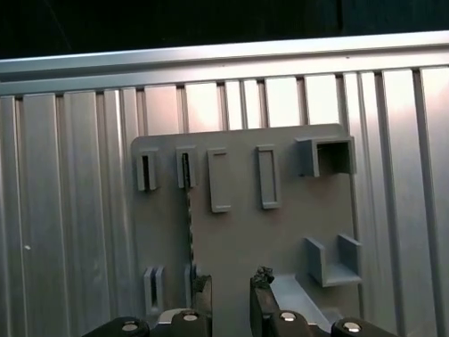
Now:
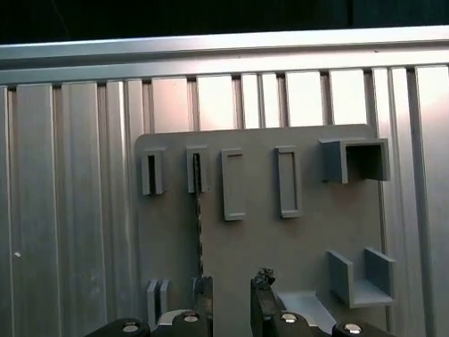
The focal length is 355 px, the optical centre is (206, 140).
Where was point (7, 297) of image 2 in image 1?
[19, 285]
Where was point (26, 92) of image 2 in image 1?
[31, 101]
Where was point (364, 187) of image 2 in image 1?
[337, 180]
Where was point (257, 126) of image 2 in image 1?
[240, 127]
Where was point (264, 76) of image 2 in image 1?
[245, 82]
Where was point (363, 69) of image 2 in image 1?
[335, 73]
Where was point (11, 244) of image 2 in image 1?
[21, 239]
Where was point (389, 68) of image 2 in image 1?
[359, 72]
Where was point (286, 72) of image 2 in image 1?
[265, 78]
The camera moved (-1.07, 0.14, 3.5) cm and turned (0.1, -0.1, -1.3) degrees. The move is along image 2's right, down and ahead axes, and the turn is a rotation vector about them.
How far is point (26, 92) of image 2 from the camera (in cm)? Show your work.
Same point in image 1: (31, 101)
Lens distortion: small
Corrected for the turn = (31, 101) rotated by (-0.1, 0.1, 1.3) degrees = (33, 98)
Parallax in x = 33 - 26 = 7 px, too small to triangulate
Depth by eye ≈ 31.0 cm
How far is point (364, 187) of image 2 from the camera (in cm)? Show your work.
Same point in image 1: (337, 180)
Lens distortion: small
Corrected for the turn = (337, 180) rotated by (-0.1, 0.1, 1.3) degrees = (337, 184)
Parallax in x = 337 - 364 = -27 px
Pixels from centre = 337 - 206 = 131 px
Depth = (focal length · move right - pixels from centre · move ahead) / parallax = (355 · (-1.07) - 131 · 3.5) / (-27) = (-379.85 - 458.5) / (-27) = -838.35 / (-27) = 31.1 cm
